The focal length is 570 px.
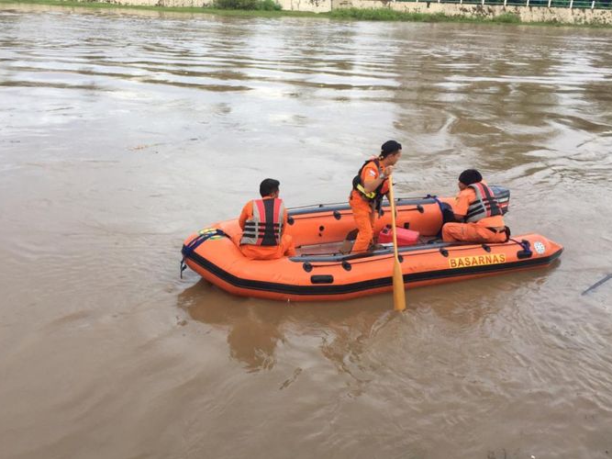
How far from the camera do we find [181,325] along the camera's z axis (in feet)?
14.1

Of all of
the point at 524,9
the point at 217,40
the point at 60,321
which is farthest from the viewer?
the point at 524,9

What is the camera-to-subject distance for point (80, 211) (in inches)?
245

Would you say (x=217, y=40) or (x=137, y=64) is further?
(x=217, y=40)

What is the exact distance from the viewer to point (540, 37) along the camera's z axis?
2845 centimetres

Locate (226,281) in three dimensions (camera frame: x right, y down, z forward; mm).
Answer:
(-656, 426, 4644)

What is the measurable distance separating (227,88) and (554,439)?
1105cm

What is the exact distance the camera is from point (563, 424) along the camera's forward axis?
345 cm

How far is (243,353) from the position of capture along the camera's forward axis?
4031 millimetres

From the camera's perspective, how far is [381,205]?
540 centimetres

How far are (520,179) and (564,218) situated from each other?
1361mm

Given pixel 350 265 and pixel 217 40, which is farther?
pixel 217 40

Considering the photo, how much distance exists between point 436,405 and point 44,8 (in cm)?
3370

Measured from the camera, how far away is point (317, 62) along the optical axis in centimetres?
1741

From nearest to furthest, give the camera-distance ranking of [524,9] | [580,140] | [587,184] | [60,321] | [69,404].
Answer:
[69,404], [60,321], [587,184], [580,140], [524,9]

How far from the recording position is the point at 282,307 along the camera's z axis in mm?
4617

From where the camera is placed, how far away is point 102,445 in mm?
3132

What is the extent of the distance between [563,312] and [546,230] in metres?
1.91

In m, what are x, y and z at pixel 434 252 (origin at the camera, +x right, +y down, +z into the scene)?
(1.16, 0.21, 5.10)

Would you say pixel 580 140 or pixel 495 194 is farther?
pixel 580 140

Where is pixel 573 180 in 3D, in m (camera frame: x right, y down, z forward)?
(3.79, -0.70, 8.03)

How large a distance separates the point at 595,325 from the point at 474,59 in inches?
669

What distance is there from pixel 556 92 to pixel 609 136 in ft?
13.7
